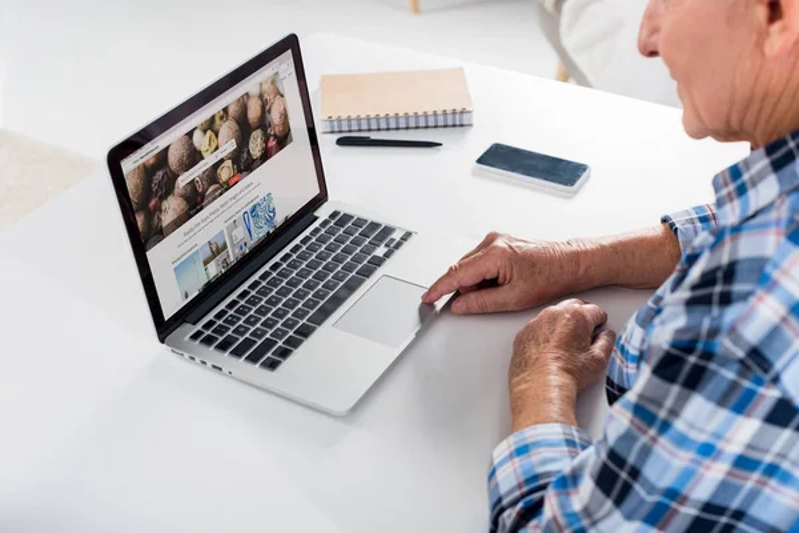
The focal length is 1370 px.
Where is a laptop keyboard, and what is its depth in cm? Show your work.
Location: (300, 291)
Edge pixels: (215, 349), (390, 227)
Size in the image = √((390 - 215)² + (349 - 227)²) = 213 px
Real size ≈ 22.5 cm
Distance = focal length · real size / size in the image = 1370 · 22.5 / 213 = 144.7 cm
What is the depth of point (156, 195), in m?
1.344
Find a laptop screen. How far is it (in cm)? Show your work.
Location: (223, 181)
Edge pixels: (153, 280), (294, 72)
Size in the image = √((294 - 153)² + (280 - 72)²) = 251 px
Real size ≈ 25.9 cm
Distance = focal length · real size / size in the image = 1370 · 25.9 / 251 = 141.4 cm
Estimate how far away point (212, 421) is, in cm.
131.1
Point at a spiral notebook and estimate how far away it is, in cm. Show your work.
Location: (396, 100)
Edge pixels: (322, 104), (470, 97)
Size in the image = √((470 - 322)² + (104 - 97)²) = 148 px
Real size ≈ 19.3 cm
Distance = focal length · real size / size in the image = 1370 · 19.3 / 148 = 178.7 cm
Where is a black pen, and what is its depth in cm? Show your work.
Location: (382, 143)
Edge pixels: (336, 140), (440, 145)
Size in the image = √((440 - 336)² + (145 - 140)²) = 104 px
Real size ≈ 13.1 cm
Distance = focal length · real size / size in the image = 1370 · 13.1 / 104 = 172.6 cm
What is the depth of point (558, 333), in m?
1.362
